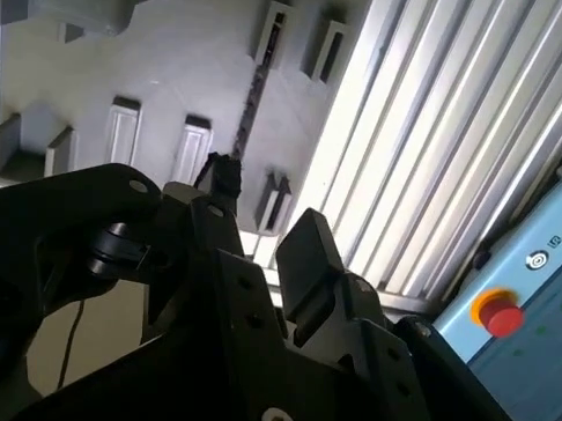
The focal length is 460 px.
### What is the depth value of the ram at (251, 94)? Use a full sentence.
The camera is separated from the ram at (251, 94) by 299 mm.

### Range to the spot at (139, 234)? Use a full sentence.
Looking through the camera, the spot at (139, 234) is about 100 mm away.

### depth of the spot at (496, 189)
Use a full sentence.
The scene depth at the spot at (496, 189) is 366 mm.

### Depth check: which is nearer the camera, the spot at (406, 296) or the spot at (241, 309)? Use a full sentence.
Between the spot at (406, 296) and the spot at (241, 309), the one closer to the camera is the spot at (241, 309).

